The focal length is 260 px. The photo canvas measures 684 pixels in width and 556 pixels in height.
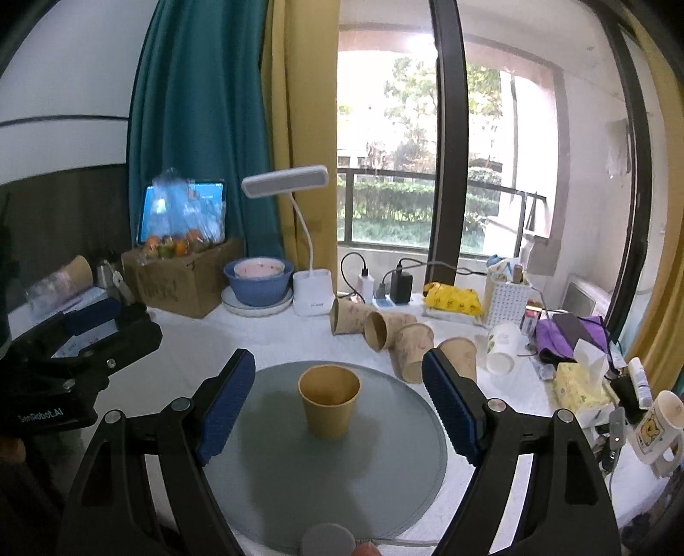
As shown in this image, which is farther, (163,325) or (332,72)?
(163,325)

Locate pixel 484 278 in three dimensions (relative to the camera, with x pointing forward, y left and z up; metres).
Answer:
(0.584, -0.364, 0.003)

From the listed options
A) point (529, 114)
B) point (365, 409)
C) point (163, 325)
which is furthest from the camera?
point (529, 114)

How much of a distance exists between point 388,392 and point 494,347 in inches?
7.84

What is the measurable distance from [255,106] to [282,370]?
532 mm

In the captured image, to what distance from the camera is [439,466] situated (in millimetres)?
233

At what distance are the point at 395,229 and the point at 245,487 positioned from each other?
2.003 metres

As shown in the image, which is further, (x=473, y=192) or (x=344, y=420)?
(x=473, y=192)

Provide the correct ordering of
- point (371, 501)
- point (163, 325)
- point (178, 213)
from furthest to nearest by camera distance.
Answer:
point (178, 213) > point (163, 325) > point (371, 501)

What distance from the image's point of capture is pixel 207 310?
546 millimetres

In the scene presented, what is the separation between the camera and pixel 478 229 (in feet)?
6.759

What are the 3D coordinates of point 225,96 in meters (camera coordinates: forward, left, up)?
(0.510, 0.289, 0.468)

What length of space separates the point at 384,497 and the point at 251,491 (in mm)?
141

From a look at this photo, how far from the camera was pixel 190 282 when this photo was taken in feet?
1.591

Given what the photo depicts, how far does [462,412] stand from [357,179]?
2029mm

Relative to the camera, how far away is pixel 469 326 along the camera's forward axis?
0.543 m

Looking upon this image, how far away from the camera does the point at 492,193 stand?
6.229 ft

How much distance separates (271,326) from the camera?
0.531 meters

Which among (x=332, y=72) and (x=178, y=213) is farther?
(x=178, y=213)

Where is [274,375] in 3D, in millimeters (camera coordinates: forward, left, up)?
(388, 102, -152)

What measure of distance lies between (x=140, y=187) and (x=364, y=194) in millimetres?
1671

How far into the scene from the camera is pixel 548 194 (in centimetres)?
161.7

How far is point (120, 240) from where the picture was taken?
1.684ft
